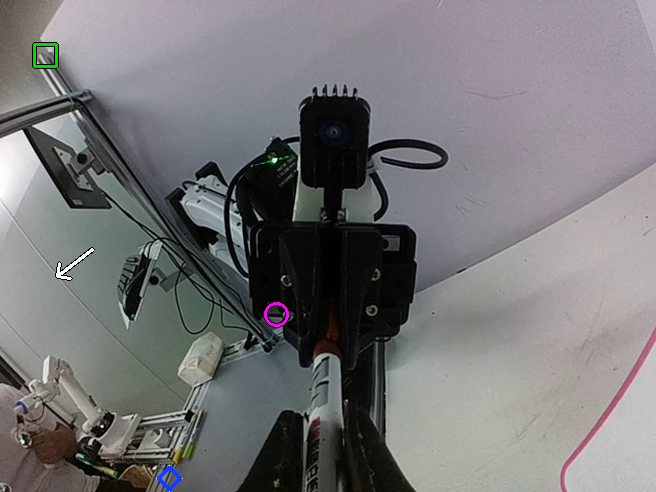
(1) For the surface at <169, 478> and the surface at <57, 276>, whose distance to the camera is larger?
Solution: surface at <57, 276>
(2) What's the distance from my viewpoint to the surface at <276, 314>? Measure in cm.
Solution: 22.8
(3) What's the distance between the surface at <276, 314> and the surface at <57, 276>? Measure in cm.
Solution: 168.1
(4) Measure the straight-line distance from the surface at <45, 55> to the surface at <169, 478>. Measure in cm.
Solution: 99.2
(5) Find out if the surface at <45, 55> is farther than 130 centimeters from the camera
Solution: no
